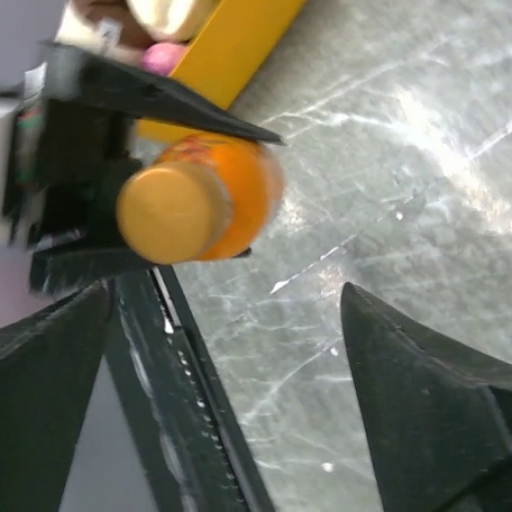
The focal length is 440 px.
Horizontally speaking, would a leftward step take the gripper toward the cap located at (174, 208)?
yes
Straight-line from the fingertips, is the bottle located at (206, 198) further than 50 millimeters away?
no
